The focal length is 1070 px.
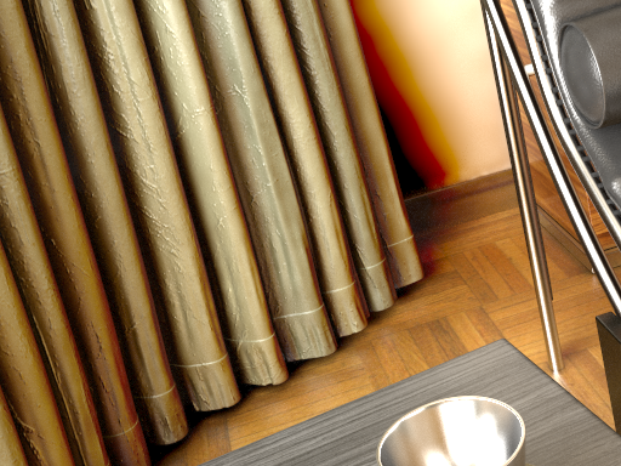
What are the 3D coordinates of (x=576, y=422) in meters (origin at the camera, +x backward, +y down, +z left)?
(-0.82, 0.14, -0.20)

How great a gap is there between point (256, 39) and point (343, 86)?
248mm

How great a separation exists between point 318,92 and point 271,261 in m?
0.32

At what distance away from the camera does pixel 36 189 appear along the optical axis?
1.64 metres

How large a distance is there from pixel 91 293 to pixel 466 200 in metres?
1.05

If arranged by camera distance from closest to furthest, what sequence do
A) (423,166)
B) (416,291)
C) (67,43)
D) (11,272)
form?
(11,272)
(67,43)
(416,291)
(423,166)

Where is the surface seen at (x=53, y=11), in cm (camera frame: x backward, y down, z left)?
(-162, -33, 38)

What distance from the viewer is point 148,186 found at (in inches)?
71.5

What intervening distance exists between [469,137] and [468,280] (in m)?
0.38

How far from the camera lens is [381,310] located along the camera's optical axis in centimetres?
216

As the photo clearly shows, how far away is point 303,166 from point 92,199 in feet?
1.37

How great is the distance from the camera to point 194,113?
1819mm

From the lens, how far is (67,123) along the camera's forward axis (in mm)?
1698

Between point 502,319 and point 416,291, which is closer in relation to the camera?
point 502,319

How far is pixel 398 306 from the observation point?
2.21m

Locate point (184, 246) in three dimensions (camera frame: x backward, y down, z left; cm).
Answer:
(-186, 2, 21)

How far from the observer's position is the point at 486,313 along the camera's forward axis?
2089 mm

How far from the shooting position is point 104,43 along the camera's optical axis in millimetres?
1718

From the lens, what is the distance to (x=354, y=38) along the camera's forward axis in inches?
81.3

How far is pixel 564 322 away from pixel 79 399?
2.85 feet

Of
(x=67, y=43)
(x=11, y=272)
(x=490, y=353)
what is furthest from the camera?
(x=67, y=43)

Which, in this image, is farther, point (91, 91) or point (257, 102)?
point (257, 102)

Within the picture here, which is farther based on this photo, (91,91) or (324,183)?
(324,183)
